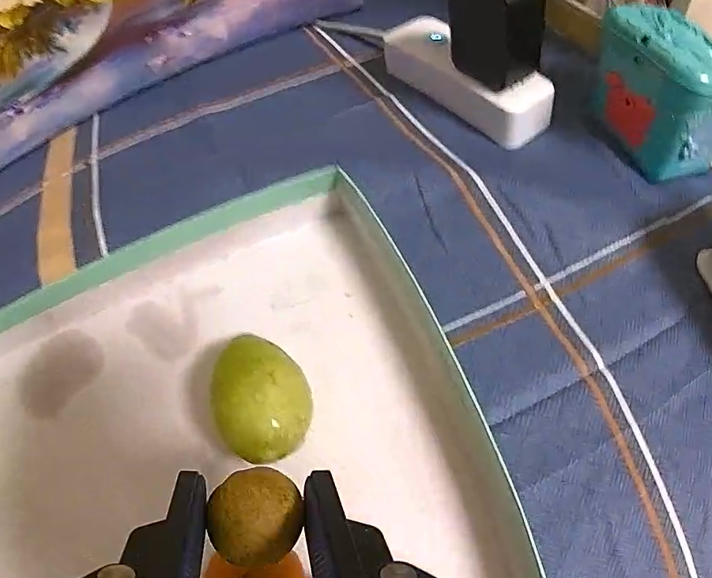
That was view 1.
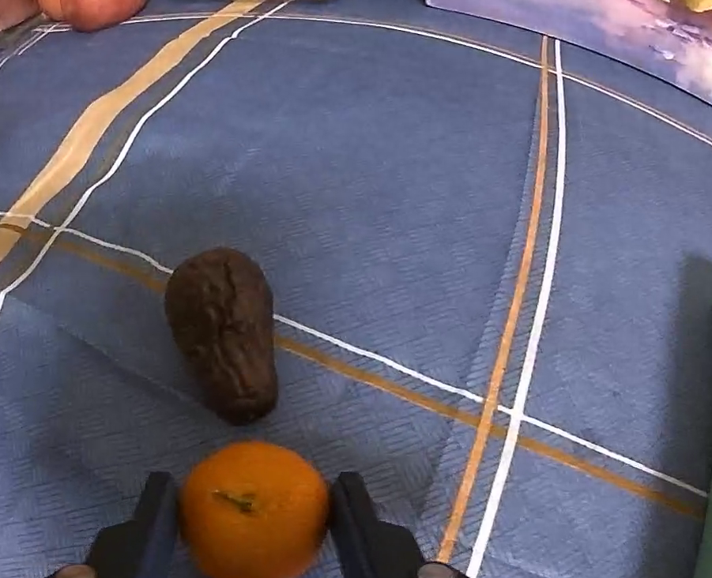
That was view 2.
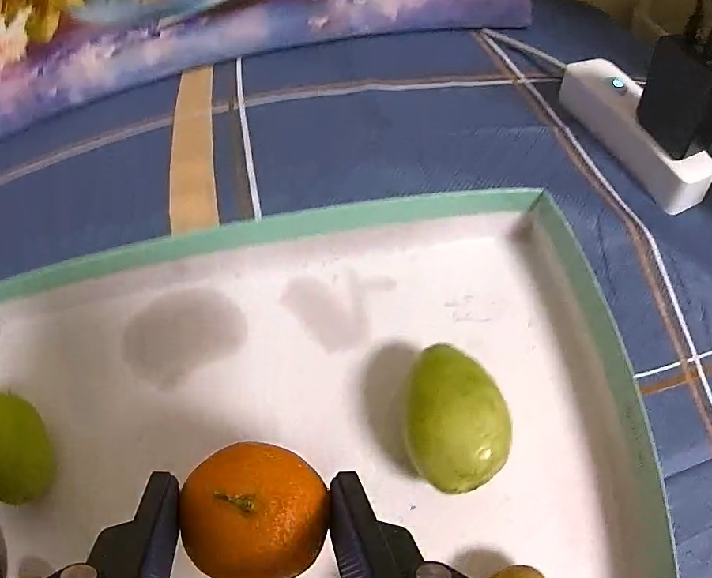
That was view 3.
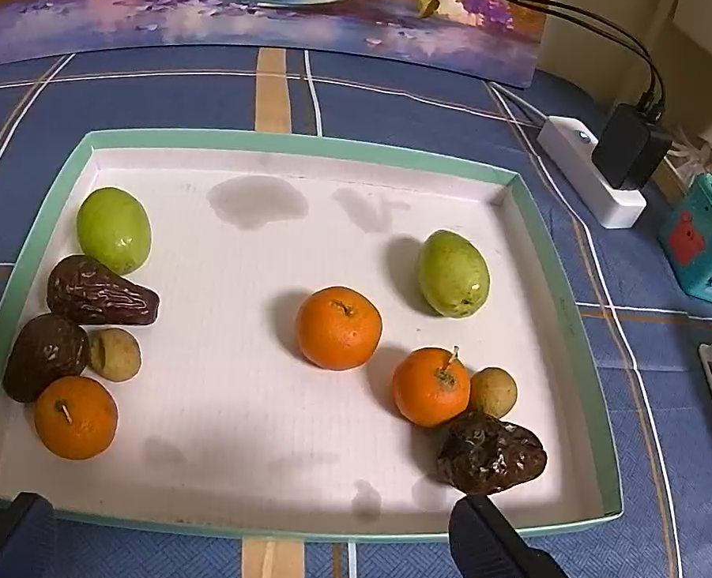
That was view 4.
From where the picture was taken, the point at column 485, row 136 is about 41 cm away.
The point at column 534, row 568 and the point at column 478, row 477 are 12 cm apart.
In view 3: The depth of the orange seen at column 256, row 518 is 10 cm.
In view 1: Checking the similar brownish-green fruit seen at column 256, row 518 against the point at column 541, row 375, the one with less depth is the similar brownish-green fruit seen at column 256, row 518.
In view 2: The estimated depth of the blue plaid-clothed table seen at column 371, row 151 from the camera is 21 cm.
